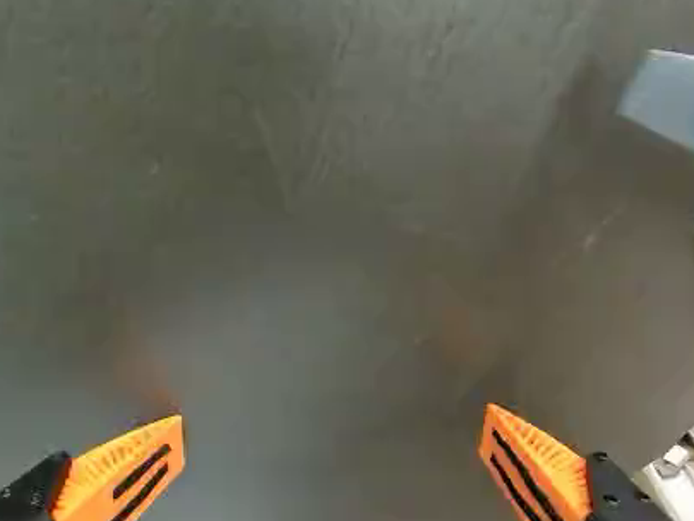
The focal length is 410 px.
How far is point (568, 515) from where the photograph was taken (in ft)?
0.377

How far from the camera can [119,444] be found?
0.132 meters

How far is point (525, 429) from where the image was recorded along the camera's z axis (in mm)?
152

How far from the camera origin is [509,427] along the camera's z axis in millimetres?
156
